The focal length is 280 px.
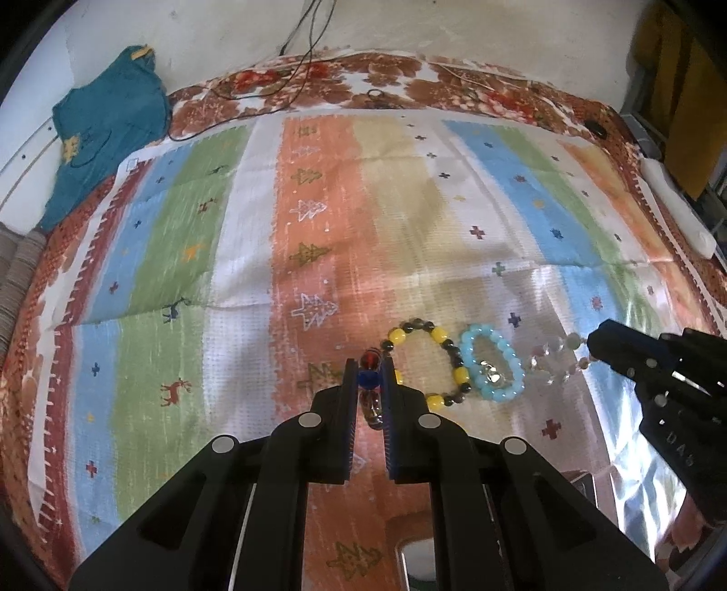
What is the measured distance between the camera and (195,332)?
0.726 feet

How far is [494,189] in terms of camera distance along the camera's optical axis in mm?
349

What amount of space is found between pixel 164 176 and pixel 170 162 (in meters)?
0.054

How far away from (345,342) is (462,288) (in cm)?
12.4

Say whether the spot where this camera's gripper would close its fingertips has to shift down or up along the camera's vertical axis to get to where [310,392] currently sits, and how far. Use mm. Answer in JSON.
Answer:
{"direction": "down", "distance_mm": 38}

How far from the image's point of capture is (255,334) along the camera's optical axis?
23.0 cm

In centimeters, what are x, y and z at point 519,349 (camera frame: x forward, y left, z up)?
(23.4, -14.3, -4.7)

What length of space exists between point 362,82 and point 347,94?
0.235ft

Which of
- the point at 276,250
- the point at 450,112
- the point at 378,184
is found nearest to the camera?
the point at 276,250

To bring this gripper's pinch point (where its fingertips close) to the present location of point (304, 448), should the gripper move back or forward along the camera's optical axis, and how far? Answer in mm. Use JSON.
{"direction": "back", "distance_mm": 62}

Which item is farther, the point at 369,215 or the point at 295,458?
the point at 369,215

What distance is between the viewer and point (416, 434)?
7.3cm

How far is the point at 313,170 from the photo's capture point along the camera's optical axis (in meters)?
0.349

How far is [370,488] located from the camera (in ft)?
0.565

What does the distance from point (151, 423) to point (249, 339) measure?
129 mm

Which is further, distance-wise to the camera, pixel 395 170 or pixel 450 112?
pixel 450 112

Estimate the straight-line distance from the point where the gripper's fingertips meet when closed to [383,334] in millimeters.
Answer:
111

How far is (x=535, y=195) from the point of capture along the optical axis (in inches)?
14.11

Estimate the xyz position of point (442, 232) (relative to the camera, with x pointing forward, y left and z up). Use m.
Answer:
(0.296, -0.083, 0.074)

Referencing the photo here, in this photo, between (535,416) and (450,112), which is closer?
(535,416)

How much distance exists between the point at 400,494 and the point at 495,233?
0.945 ft

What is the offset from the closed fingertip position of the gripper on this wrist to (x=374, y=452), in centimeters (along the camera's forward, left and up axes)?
(5.7, -0.5, -8.0)

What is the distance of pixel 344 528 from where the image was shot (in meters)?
0.152

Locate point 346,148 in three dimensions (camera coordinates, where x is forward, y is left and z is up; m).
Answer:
(0.382, 0.033, 0.231)

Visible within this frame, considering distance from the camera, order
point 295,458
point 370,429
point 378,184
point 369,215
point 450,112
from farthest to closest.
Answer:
point 450,112 > point 378,184 > point 369,215 > point 370,429 > point 295,458

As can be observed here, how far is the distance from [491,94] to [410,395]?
811mm

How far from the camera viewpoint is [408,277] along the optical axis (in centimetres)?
26.6
